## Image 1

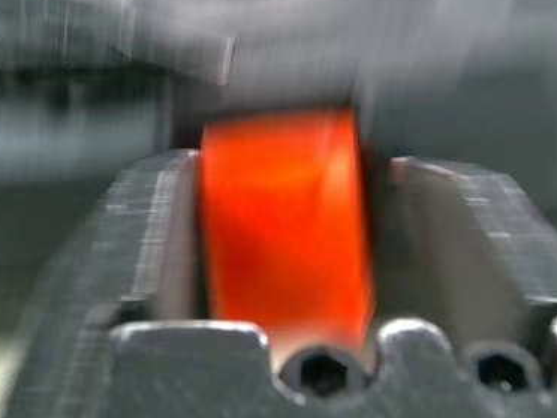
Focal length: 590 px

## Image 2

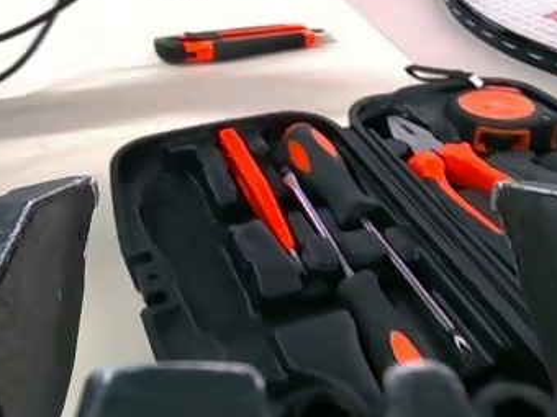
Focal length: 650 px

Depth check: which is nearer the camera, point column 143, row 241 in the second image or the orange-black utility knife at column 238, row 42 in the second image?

Point column 143, row 241 in the second image.

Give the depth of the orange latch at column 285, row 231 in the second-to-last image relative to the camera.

About 10.5cm.

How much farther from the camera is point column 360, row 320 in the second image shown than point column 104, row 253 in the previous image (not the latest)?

21.1cm.

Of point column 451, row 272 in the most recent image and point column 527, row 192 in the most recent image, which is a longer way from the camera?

Point column 451, row 272 in the most recent image.

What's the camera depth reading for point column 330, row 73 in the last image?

About 53.1cm.

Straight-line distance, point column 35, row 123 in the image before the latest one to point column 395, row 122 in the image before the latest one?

About 7.0cm.

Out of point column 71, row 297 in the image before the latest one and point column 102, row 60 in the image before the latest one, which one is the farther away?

Point column 102, row 60 in the image before the latest one.

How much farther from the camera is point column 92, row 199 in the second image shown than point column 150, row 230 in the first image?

3.3cm.

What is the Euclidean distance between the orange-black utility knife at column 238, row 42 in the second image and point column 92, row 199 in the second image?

About 44.3cm.

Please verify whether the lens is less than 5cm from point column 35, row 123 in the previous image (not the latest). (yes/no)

No.

